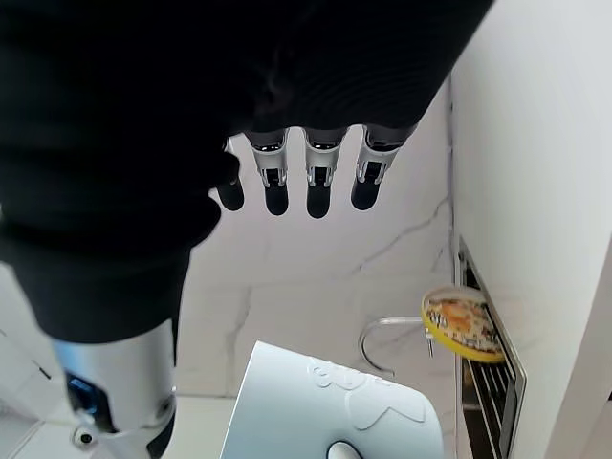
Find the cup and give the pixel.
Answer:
[330,407]

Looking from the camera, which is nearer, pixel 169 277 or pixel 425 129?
pixel 169 277

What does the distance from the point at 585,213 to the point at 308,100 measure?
1.014ft

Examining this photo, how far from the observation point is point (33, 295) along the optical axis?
0.217 ft

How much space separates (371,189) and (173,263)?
133 millimetres

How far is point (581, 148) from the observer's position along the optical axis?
261 millimetres

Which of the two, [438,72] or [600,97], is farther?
[600,97]

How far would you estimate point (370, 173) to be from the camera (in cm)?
16.1

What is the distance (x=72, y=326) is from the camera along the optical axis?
6.7 cm

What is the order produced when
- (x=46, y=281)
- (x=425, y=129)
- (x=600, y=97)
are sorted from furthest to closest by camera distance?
(x=425, y=129) > (x=600, y=97) > (x=46, y=281)

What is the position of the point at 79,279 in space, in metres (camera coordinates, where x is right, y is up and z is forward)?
(-0.043, -0.007, 0.061)

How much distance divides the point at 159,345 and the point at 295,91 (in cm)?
7.2

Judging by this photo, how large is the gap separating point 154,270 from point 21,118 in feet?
0.107

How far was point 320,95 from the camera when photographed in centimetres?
7.9

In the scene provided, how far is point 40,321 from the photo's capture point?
0.072 metres

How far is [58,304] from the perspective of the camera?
65 millimetres

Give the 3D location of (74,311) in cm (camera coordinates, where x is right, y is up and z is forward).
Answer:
(-4.7, -1.5, 6.5)

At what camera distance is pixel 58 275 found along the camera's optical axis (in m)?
0.061
